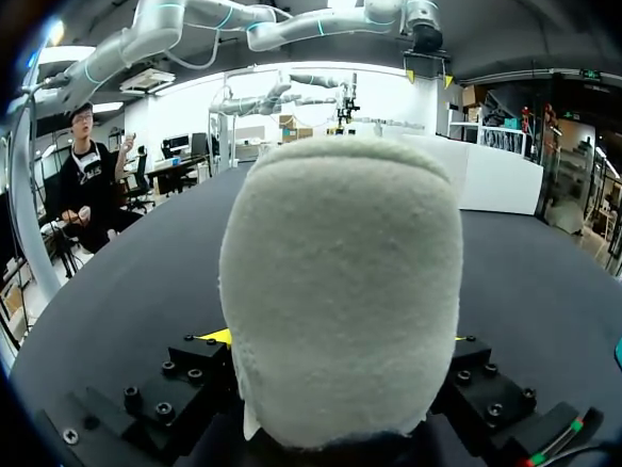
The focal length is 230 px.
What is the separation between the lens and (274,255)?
0.05 meters

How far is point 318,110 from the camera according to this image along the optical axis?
3780mm

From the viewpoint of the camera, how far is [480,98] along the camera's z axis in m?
2.85

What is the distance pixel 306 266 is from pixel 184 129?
5.51m

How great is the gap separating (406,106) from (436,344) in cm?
497.0

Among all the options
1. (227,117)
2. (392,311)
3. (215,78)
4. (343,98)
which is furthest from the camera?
(215,78)

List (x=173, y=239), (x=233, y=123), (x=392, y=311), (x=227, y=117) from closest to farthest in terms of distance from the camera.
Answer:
(x=392, y=311)
(x=173, y=239)
(x=227, y=117)
(x=233, y=123)

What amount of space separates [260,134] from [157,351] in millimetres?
4460

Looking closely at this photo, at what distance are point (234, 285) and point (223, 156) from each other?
227.8cm

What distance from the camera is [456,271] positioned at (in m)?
0.05

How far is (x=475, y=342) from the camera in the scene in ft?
0.21

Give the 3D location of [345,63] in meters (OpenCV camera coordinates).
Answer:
(0.611, -3.510, 3.592)

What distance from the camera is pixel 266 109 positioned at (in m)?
1.53

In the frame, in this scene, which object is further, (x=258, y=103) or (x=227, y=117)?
(x=227, y=117)

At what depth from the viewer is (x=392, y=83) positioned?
365.7 cm

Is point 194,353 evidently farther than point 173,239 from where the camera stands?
No

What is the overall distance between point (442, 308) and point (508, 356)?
13.7 cm

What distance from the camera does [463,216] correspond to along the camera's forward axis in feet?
1.15

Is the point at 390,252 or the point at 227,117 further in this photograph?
the point at 227,117

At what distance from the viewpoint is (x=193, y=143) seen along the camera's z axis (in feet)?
6.24

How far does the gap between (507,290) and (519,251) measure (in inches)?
5.34

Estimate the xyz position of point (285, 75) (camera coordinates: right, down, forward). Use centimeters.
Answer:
(-18.9, -104.5, 120.7)

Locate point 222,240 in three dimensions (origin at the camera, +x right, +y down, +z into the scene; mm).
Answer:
(-118, 8, 280)
